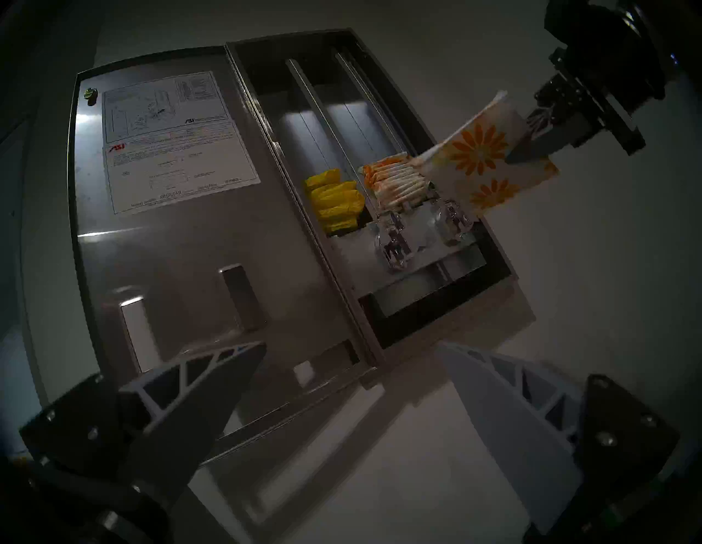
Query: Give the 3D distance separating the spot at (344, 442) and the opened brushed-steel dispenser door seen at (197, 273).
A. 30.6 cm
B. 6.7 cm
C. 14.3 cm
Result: A. 30.6 cm
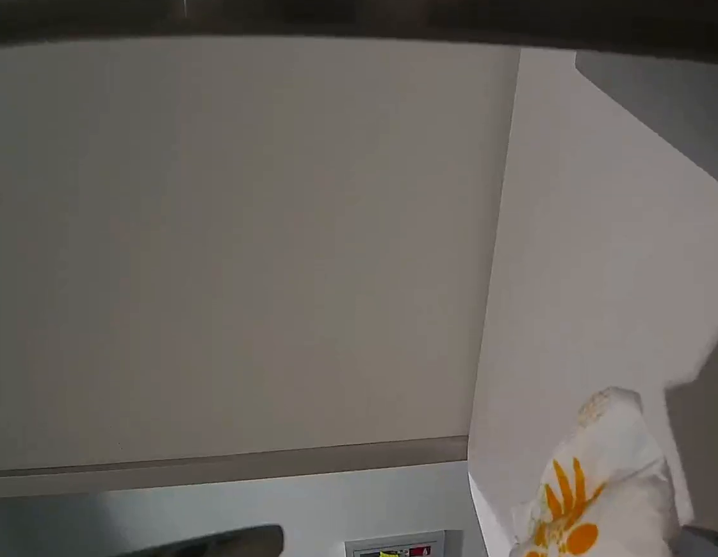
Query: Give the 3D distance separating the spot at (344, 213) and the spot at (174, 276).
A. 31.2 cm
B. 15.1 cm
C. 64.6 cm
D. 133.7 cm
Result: B. 15.1 cm
